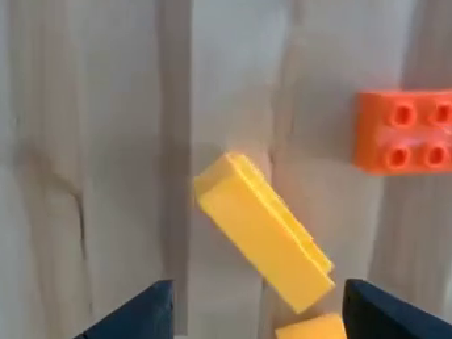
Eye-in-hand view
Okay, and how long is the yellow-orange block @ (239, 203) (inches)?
2.7 inches
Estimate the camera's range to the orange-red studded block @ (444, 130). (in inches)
6.5 inches
